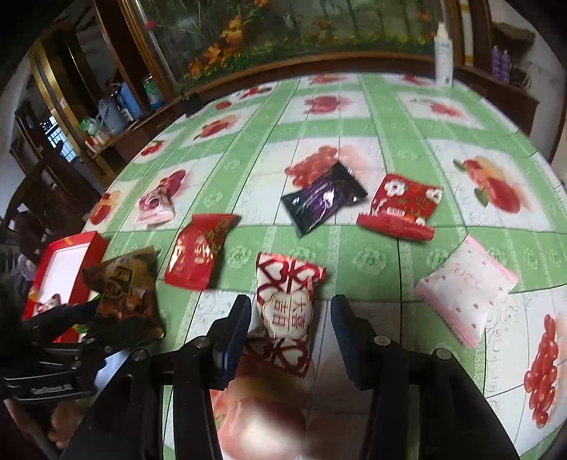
### Pixel (192, 354) and pixel (442, 268): how much farther off is the second one?
4 cm.

### Is pixel (182, 201) or is the white-and-red patterned packet at pixel (285, 312) the farther one from the camera?
Pixel (182, 201).

### Estimate the true distance between the white-and-red patterned packet at pixel (285, 312) and pixel (442, 268).
10 cm.

### What distance separates pixel (200, 69) from the camera?
93 cm.

### Could you tell me how far apart pixel (200, 69) and pixel (192, 354) really are?
149 cm.

### What distance separates pixel (338, 85) from the camera?
36 cm.

### What is the distance between the camera and pixel (399, 275)?
13 cm.

